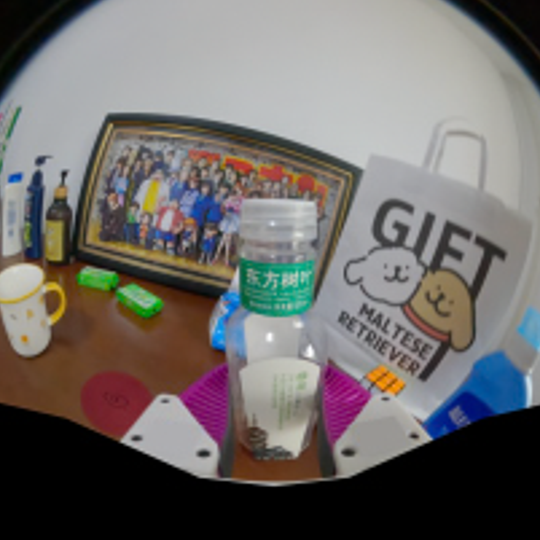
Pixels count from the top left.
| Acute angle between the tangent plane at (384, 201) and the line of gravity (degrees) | 1 |
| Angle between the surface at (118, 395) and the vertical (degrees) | 89 |
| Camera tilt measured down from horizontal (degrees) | 18 |
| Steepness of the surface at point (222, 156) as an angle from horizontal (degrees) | 79 |
